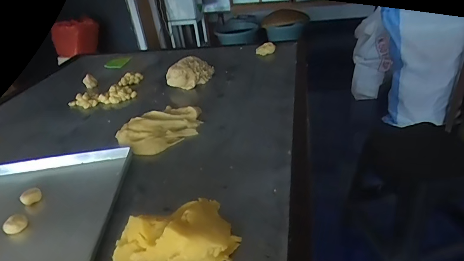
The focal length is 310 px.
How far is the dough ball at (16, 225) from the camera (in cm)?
61.0
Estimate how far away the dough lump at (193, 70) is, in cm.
118.6
